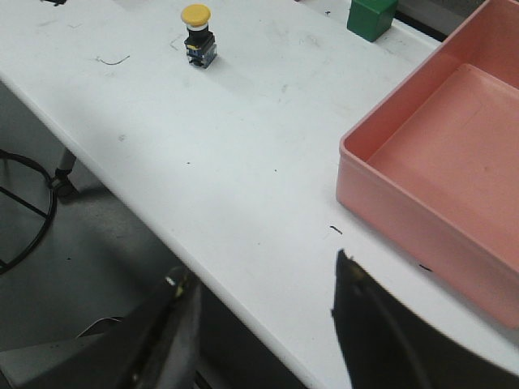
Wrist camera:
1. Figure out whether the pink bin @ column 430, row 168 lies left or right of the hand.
From what I can see, right.
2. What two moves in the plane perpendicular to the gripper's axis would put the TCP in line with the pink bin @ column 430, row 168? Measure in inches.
The gripper should go 7.8 in to the right and 3.0 in down.
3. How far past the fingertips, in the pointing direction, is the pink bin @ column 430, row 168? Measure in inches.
13.9 in in the pointing direction.
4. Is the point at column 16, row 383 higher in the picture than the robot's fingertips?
No.
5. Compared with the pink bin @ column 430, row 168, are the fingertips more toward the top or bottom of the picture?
The fingertips are closer to the bottom edge than the pink bin @ column 430, row 168.
